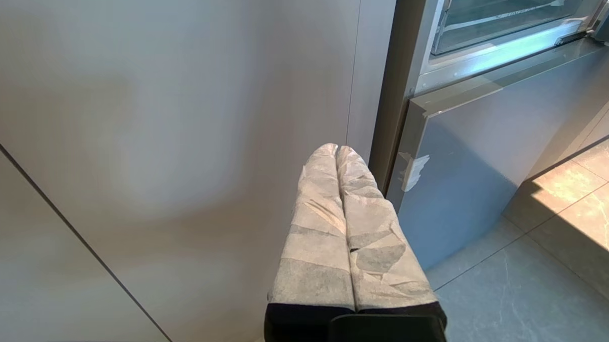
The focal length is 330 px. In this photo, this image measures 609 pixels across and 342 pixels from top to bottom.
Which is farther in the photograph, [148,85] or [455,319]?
[455,319]

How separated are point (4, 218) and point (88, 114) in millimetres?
157

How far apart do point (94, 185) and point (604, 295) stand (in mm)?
1577

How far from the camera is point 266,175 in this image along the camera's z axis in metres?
0.57

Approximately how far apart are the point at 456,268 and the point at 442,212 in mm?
471

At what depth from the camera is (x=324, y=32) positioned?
458 millimetres

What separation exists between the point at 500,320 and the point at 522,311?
0.09 metres

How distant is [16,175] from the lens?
0.36 meters

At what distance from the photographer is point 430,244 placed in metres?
1.01

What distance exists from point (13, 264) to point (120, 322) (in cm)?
24.5

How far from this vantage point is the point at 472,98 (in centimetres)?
61.5

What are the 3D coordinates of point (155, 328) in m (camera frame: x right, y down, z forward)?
(-0.304, 0.324, 0.671)

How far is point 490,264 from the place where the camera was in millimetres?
1245

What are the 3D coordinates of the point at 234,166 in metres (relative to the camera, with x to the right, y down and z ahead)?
(-0.109, -0.006, 0.519)

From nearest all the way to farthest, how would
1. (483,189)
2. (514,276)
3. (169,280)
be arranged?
(169,280) → (483,189) → (514,276)

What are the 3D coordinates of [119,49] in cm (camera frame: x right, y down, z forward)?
(-18.8, -12.3, 33.8)

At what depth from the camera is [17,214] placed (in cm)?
38.1

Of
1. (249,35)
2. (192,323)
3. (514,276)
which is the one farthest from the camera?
(514,276)

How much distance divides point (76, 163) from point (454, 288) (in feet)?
3.95

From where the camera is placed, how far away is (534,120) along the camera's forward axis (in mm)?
824

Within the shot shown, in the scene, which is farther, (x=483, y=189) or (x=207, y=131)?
(x=483, y=189)

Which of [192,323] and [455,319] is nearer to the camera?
[192,323]

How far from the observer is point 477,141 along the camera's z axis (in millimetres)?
723
